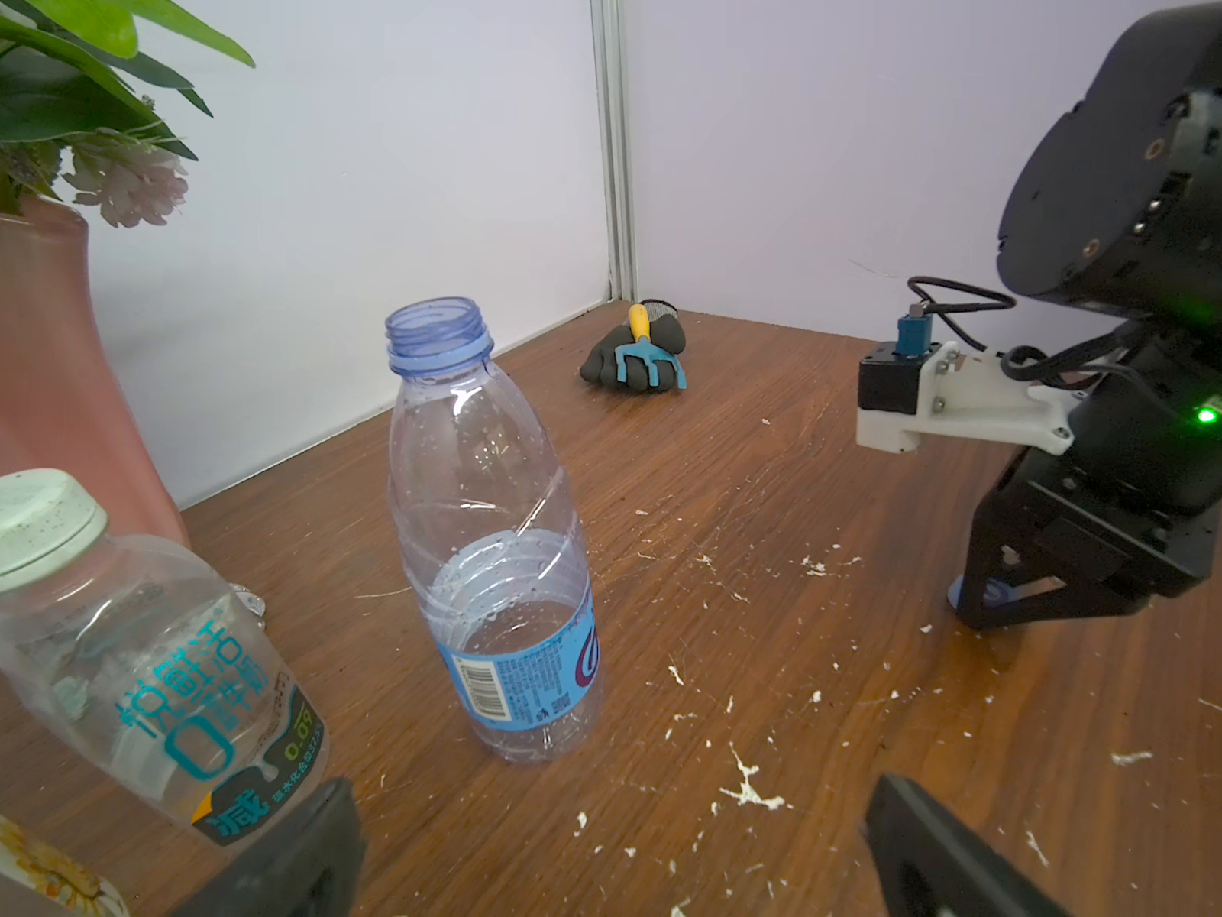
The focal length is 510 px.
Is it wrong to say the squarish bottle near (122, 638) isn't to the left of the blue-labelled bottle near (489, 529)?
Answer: yes
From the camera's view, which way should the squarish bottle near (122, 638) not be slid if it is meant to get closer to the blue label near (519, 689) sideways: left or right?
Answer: left
